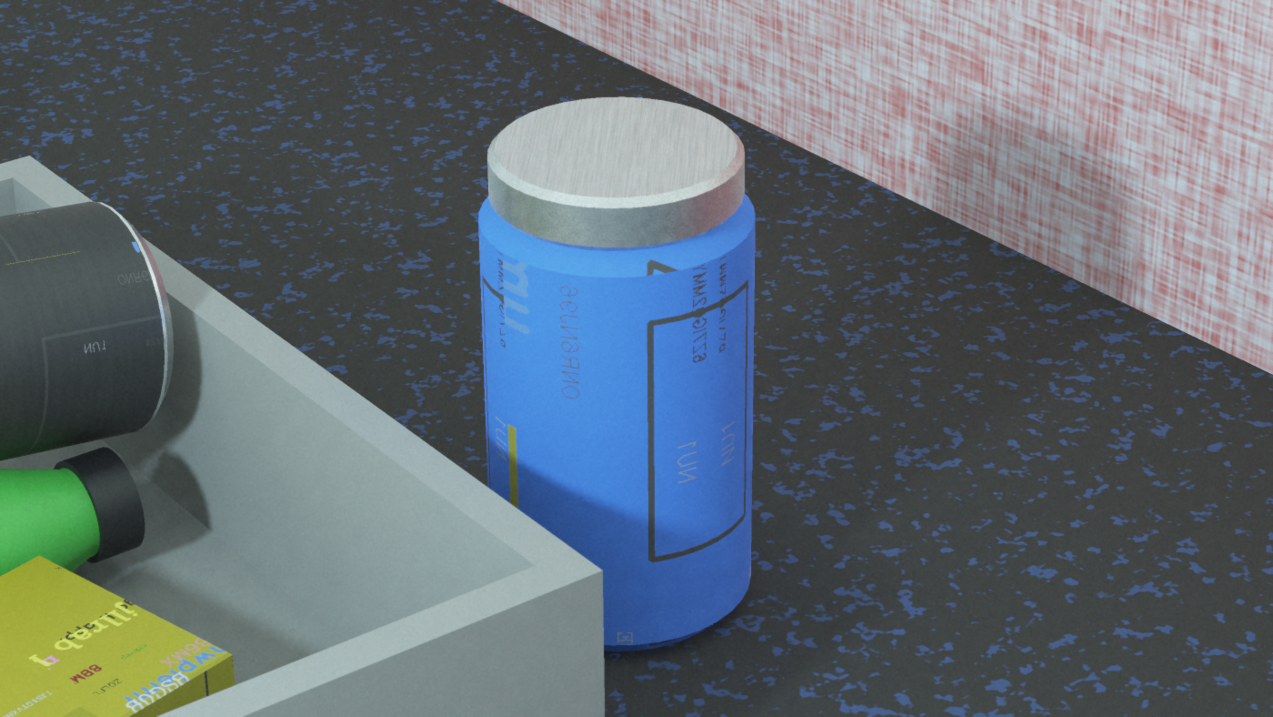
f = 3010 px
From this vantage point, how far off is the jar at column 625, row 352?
Approximately 77.2 cm

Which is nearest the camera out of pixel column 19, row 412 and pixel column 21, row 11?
Pixel column 19, row 412

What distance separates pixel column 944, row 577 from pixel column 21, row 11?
Approximately 55.1 cm

